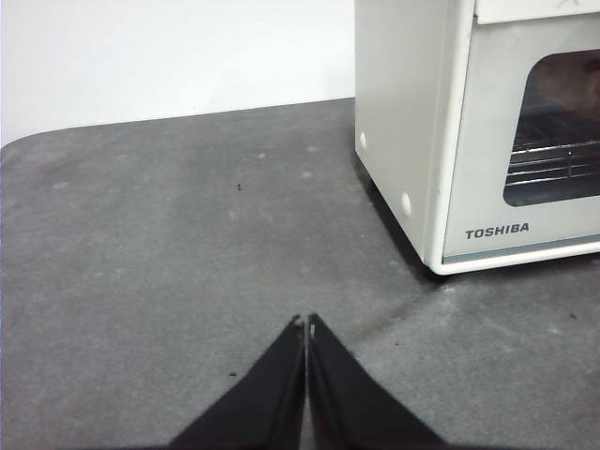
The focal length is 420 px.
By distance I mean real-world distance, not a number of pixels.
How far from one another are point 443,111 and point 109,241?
310mm

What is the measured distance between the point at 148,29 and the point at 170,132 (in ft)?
0.483

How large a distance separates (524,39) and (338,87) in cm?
51.6

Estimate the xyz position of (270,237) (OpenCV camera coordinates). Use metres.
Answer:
(-0.032, 0.011, 0.376)

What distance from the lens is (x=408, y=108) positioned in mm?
272

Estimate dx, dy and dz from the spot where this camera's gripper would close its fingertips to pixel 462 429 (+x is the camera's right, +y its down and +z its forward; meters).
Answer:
(0.079, 0.076, 0.084)

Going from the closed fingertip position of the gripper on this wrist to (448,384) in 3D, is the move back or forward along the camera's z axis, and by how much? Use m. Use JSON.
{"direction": "forward", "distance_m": 0.106}

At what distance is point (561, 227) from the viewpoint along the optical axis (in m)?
0.274

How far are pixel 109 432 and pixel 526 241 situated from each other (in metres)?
0.271

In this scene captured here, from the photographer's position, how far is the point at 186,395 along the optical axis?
0.246 m

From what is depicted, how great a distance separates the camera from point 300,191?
1.462 feet

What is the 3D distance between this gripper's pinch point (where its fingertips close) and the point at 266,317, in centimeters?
16.7

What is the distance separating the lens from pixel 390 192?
13.27 inches

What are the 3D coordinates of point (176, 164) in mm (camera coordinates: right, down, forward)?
(-160, -75, 525)

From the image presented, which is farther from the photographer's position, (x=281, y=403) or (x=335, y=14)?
(x=335, y=14)

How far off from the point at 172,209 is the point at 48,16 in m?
0.382

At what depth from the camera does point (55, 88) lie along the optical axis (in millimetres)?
634

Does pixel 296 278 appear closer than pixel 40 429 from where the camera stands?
No

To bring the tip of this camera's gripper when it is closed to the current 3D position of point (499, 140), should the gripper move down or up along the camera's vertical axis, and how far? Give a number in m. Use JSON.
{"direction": "up", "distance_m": 0.073}

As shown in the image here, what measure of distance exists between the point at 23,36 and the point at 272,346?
69.3 cm

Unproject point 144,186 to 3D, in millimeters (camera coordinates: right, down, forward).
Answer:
(-183, -45, 482)

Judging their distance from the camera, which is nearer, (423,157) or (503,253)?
(423,157)

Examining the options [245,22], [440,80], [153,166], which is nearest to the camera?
[440,80]

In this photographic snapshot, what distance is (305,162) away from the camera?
19.86 inches

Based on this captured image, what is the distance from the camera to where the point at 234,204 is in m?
0.432

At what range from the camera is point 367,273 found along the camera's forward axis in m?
0.326

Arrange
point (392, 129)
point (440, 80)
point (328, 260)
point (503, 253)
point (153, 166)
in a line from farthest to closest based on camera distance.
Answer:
point (153, 166) → point (328, 260) → point (392, 129) → point (503, 253) → point (440, 80)
